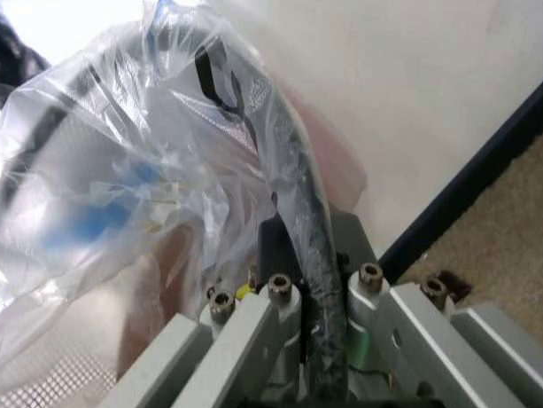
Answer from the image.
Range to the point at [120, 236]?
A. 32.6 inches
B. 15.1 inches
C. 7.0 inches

C

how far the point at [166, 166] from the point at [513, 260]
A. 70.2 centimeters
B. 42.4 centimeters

B

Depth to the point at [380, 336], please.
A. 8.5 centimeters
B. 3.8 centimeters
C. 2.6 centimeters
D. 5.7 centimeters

A

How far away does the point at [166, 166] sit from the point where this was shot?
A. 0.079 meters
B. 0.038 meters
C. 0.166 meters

C

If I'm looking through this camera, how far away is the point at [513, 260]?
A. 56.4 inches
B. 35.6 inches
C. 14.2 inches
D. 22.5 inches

C

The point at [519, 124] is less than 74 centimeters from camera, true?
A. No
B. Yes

B

